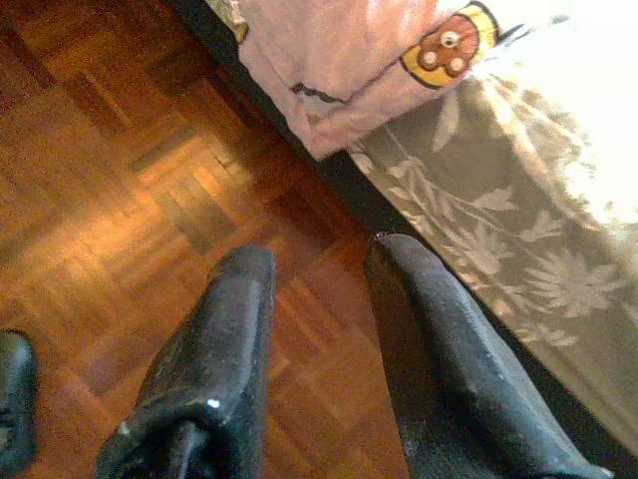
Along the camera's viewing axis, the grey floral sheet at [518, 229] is 44 centimeters out.
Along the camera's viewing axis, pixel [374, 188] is 58 centimeters out.
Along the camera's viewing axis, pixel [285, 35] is 43 centimeters out.
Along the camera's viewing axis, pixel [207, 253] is 71 centimeters out.
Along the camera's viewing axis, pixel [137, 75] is 75 centimeters out.
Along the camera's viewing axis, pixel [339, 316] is 73 centimeters out.
